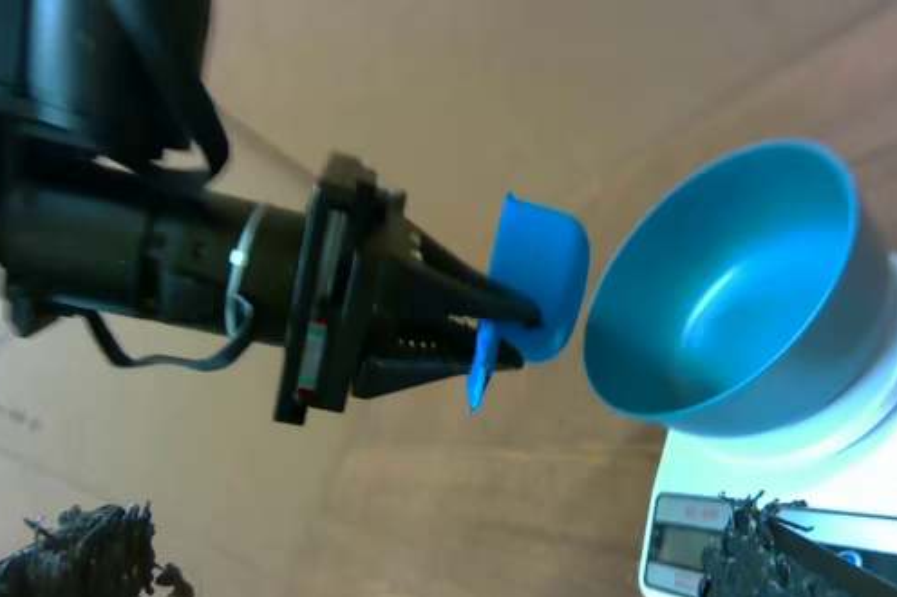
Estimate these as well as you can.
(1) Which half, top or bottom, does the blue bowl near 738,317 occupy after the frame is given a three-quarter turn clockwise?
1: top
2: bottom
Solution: 1: top
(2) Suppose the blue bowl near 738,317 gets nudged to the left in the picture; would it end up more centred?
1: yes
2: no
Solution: 1: yes
